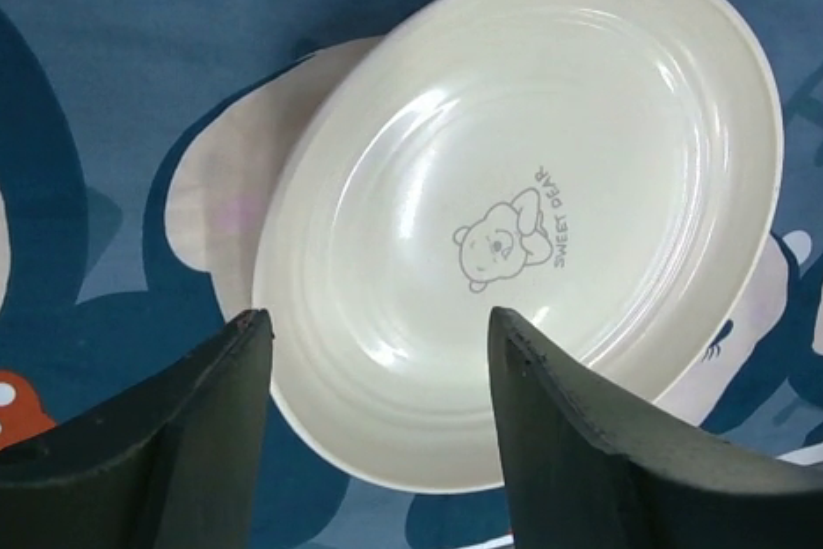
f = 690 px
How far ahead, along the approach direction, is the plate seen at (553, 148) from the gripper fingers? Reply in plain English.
For the fingertips to be even with the plate seen at (553, 148), the arm must advance 9.6 cm.
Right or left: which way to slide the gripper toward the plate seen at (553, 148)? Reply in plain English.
From the hand's current position, the plate seen at (553, 148) is to the right.
